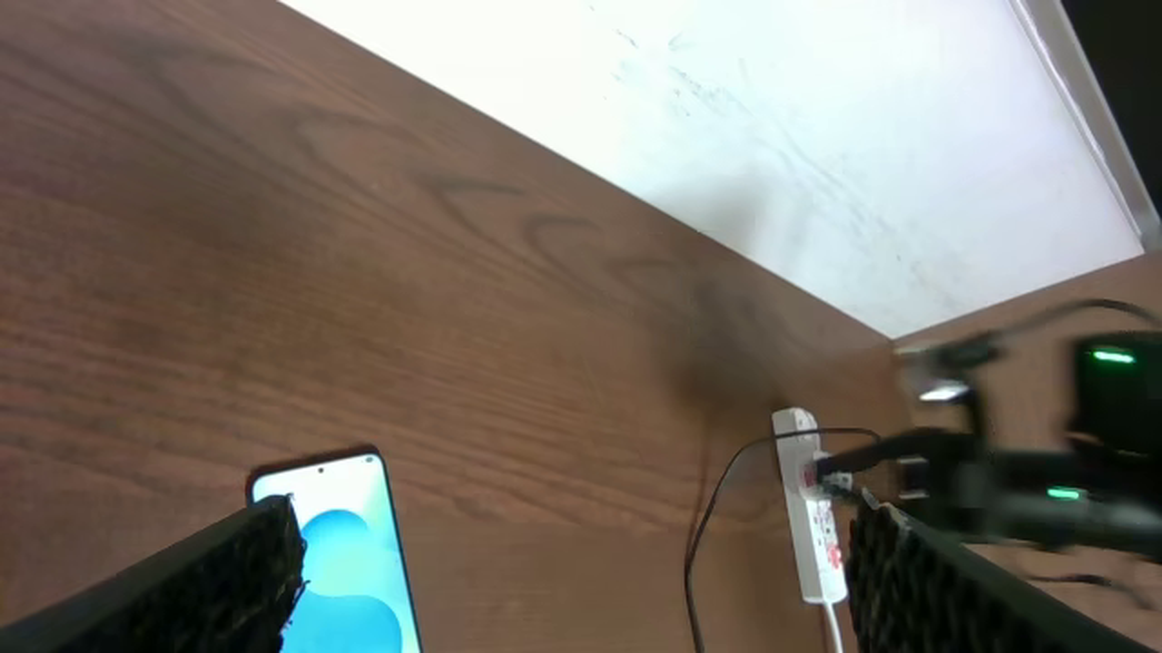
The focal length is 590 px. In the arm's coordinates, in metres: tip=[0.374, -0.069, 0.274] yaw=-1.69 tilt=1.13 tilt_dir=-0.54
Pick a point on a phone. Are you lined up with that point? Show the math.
Phone: pixel (353, 615)
Spot straight below the gripper: (195, 611)
Offset right in the picture: about 0.072 m
Offset up in the picture: about 0.002 m
Picture right, in the arm's axes = (cos(yaw), sin(yaw)) = (cos(-1.69), sin(-1.69)) = (-0.119, -0.993)
Picture up, in the arm's axes = (-sin(yaw), cos(yaw)) = (0.993, -0.119)
Move = offset right * picture right + offset up * picture up = 0.072 * (-0.119, -0.993) + 0.002 * (0.993, -0.119) = (-0.007, -0.072) m
New position = tip + move = (0.374, -0.069) + (-0.007, -0.072) = (0.367, -0.141) m
Length of the move = sqrt((-0.007)^2 + (-0.072)^2) = 0.072 m
Lined up (within 0.02 m)? 0.072 >= 0.02, so no
